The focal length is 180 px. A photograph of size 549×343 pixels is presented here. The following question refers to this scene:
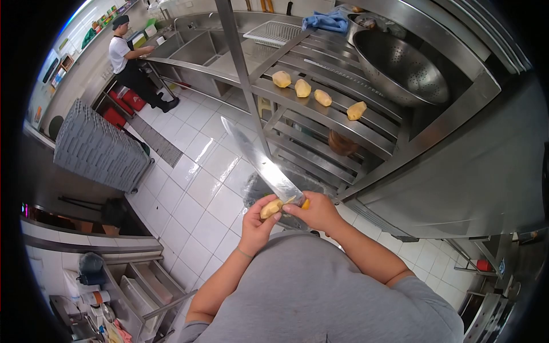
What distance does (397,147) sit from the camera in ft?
1.24

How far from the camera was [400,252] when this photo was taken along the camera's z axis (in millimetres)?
1152

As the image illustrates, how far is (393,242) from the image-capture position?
3.892 feet

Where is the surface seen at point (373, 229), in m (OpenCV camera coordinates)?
(0.660, 0.372, 1.212)

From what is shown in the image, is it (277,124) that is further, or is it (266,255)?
(277,124)

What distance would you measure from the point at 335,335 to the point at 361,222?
3.871 ft

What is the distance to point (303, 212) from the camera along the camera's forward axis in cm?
40.7

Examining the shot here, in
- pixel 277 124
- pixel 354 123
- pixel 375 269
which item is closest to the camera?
pixel 375 269

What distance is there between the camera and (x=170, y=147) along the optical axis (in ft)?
4.81

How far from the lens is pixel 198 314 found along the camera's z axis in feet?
0.93

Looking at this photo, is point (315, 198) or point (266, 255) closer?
point (266, 255)

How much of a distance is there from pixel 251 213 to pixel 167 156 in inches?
62.44

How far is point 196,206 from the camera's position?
1361mm

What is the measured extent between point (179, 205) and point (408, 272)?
5.444 feet

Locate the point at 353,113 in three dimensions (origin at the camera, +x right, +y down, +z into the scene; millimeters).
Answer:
(157, -163, 375)

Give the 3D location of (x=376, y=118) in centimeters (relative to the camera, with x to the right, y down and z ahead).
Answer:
(23.5, -16.8, 40.2)

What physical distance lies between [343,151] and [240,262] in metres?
0.56

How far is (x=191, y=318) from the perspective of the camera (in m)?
0.27

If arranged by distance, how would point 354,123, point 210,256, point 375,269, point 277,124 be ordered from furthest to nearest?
1. point 210,256
2. point 277,124
3. point 354,123
4. point 375,269

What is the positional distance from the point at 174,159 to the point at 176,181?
0.762 ft

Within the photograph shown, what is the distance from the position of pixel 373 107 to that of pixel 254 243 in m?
0.47

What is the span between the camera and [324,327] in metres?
0.17
